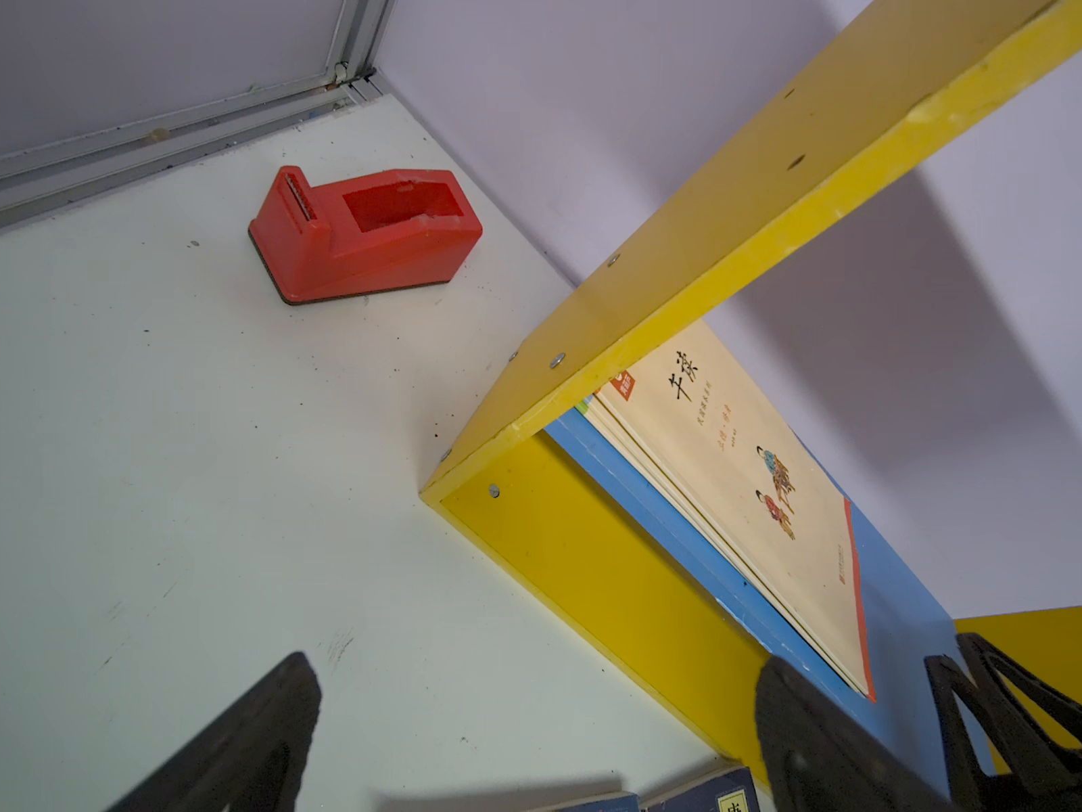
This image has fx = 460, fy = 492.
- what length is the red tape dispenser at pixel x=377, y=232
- ~15.7cm
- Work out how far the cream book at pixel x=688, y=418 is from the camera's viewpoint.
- ~28.5cm
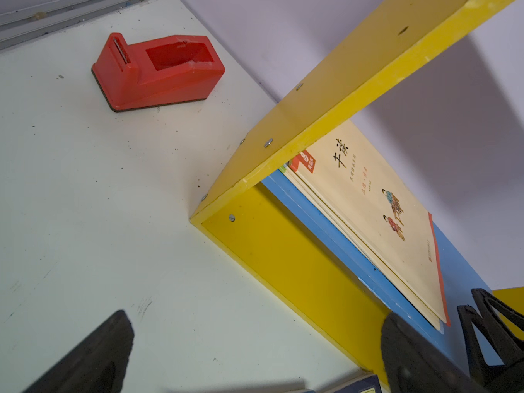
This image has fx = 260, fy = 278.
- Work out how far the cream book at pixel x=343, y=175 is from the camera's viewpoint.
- ~29.0cm
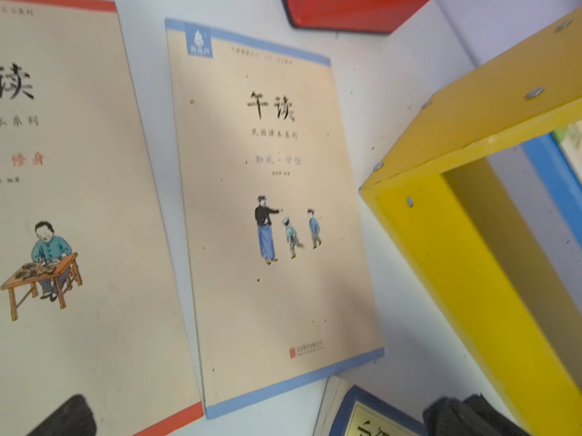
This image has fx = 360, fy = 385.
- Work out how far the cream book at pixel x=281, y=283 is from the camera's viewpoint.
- ~26.8cm
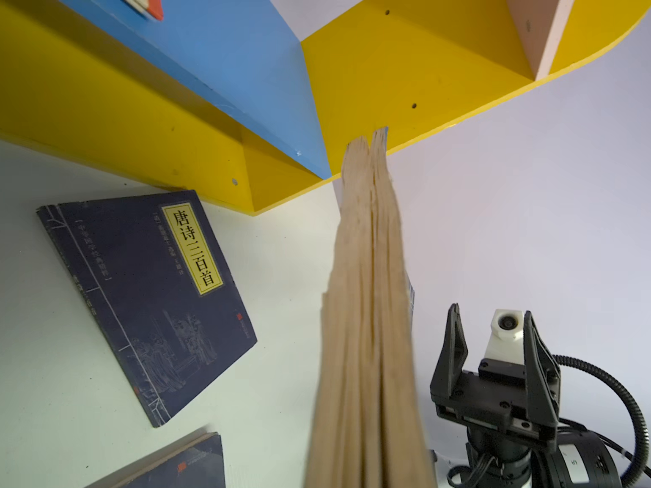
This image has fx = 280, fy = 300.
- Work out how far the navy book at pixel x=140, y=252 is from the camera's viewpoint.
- ~26.7cm
